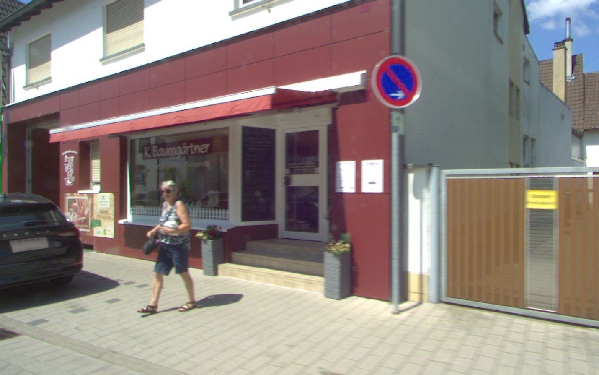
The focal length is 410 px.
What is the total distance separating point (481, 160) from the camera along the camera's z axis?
29.3 ft

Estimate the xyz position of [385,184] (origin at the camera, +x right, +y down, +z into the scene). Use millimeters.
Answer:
(1139, -34, 5344)

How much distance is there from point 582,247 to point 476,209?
117 cm

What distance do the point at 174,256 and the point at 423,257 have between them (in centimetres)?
318

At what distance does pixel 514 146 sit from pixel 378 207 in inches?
329

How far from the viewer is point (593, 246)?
13.8 feet

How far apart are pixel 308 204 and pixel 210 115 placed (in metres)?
3.73

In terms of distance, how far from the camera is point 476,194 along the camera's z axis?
16.4 feet

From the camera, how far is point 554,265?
4.45 m

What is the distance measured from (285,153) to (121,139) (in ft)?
13.6

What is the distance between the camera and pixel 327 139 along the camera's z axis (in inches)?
287

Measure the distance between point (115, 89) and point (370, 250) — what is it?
7313 mm

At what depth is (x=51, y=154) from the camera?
14.7m

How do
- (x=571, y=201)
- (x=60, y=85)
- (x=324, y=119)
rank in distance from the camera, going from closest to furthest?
(x=571, y=201) → (x=324, y=119) → (x=60, y=85)

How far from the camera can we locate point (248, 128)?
7.63 m

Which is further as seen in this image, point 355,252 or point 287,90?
point 287,90

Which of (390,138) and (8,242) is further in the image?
(8,242)

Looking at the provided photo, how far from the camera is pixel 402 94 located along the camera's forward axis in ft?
16.0

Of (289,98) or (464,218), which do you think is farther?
(289,98)

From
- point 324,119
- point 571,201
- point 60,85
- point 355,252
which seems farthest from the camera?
point 60,85

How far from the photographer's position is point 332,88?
5.81 metres

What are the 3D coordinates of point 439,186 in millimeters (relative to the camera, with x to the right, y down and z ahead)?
(1812, -14, 5214)

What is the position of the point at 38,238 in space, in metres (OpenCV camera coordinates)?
(-3.59, 0.67, 5.87)
